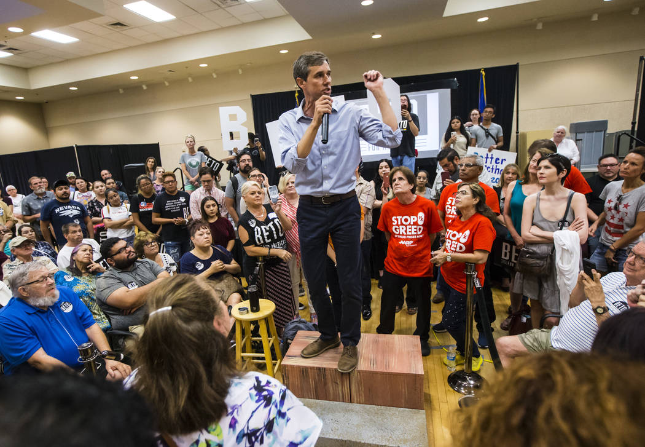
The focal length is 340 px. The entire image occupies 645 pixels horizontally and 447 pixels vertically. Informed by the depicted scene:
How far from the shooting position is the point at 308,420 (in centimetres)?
101

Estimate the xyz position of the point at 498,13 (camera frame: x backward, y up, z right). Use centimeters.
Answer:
(-613, 382, 320)

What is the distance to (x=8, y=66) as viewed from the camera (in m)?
8.40

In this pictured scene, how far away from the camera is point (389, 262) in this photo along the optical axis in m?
2.82

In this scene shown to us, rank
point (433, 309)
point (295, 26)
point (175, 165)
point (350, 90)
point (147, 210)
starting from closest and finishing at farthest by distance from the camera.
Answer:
point (433, 309) < point (147, 210) < point (295, 26) < point (350, 90) < point (175, 165)

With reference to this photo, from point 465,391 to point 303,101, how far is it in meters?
2.15

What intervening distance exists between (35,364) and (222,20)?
6705 millimetres

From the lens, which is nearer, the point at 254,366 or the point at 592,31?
the point at 254,366

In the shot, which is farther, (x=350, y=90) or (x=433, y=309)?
(x=350, y=90)

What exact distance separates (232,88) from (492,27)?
647cm

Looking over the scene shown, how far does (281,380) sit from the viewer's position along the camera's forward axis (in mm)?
2531

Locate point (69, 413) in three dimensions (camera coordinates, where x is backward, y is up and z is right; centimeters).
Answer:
(-43, -24, -32)

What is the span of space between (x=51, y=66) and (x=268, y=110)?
5552 millimetres

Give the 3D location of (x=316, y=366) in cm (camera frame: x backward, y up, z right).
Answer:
(-206, -87, -4)

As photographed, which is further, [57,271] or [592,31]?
[592,31]

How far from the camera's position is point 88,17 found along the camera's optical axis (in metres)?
4.93

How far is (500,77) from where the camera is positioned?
7336 millimetres

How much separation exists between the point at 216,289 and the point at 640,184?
12.0 feet

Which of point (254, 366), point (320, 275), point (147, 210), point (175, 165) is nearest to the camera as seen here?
point (320, 275)

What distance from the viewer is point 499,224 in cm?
346

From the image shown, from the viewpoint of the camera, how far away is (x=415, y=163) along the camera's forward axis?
758 cm

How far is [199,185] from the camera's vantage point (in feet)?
19.8

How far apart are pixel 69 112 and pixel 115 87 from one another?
261 centimetres
